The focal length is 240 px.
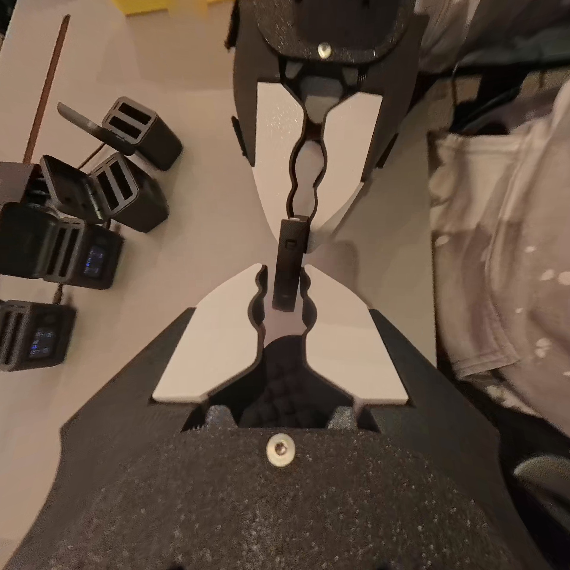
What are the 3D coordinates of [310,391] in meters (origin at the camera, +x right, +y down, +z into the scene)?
(0.008, 0.032, 0.073)

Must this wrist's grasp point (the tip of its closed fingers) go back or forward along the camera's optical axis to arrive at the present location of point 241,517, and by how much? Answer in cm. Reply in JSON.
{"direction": "back", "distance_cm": 10.3}

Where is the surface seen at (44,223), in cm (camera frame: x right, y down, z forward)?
(-27.7, -7.1, 27.5)

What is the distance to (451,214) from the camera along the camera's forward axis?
0.245m

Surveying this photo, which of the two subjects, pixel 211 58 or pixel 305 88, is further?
pixel 211 58

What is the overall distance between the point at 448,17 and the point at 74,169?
14.94 inches

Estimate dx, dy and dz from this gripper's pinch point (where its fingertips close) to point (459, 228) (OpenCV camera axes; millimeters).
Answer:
(172, -46, 91)

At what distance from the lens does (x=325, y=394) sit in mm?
69

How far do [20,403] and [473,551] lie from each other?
46.9 cm

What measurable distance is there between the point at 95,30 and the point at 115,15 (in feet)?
0.142

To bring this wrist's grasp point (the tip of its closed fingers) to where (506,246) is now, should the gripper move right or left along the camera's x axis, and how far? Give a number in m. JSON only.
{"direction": "right", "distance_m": 0.172}

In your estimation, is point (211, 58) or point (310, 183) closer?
point (310, 183)

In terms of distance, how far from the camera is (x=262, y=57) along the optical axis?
12.2 centimetres

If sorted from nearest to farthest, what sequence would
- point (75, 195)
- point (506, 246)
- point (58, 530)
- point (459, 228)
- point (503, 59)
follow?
point (58, 530) → point (506, 246) → point (459, 228) → point (75, 195) → point (503, 59)

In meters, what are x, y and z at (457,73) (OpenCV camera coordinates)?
(0.215, -0.263, 0.298)

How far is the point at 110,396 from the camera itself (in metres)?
0.062

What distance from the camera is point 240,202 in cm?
28.3

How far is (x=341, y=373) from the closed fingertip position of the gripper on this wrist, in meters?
0.084

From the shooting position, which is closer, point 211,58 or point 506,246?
point 506,246

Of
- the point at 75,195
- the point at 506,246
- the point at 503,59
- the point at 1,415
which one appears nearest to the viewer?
the point at 506,246

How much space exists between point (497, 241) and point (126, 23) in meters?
0.623

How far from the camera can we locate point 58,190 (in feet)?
0.789

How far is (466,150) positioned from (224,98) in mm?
293

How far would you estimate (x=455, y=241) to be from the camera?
23.8 centimetres

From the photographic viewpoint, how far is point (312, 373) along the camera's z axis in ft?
0.228

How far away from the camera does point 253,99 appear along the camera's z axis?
0.423 ft

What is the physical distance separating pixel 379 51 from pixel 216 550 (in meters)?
0.177
